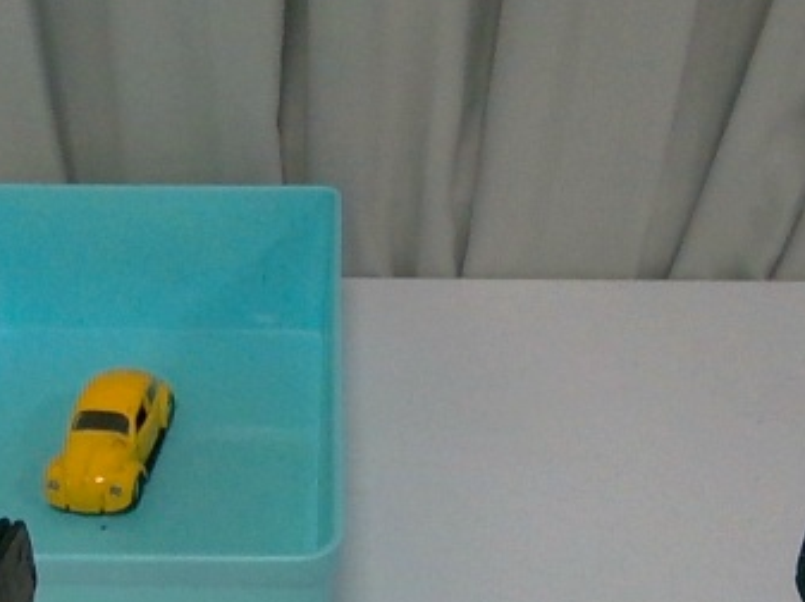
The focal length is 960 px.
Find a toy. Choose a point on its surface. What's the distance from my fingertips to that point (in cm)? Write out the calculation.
Where the fingertips would meet: at (400, 527), depth ≈ 10.2 cm
Toy: at (123, 409), depth ≈ 46.8 cm
Ahead = object depth - fingertip depth = 46.8 - 10.2 = 36.6 cm
Right of the fingertips ≈ -10.4 cm
Down from the fingertips ≈ 1.9 cm
Straight-line distance = √(ahead² + right² + down²) = √(36.6² + (-10.4)² + 1.9²) = 38.1 cm
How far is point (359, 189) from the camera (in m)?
0.63
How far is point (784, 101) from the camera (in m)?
0.60
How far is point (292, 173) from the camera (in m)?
0.63
